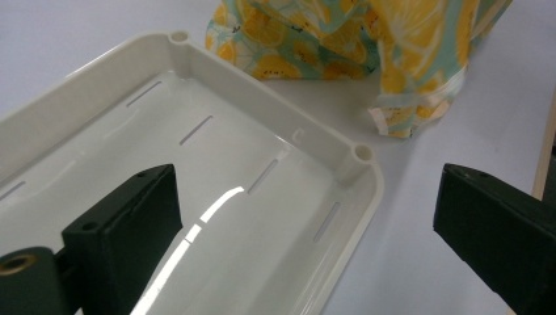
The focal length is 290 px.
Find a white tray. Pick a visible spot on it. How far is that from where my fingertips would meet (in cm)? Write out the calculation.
Where the fingertips would meet: at (302, 176), depth ≈ 11.4 cm
White tray: at (156, 106), depth ≈ 22.3 cm
Forward = object depth − fingertip depth = 22.3 − 11.4 = 10.9 cm
Right of the fingertips ≈ -10.5 cm
Down from the fingertips ≈ -4.7 cm
Total distance = √(forward² + right² + down²) = √(10.9² + (-10.5)² + (-4.7)²) = 15.8 cm
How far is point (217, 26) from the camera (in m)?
0.247
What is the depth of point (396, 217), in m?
0.208
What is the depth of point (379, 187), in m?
0.176
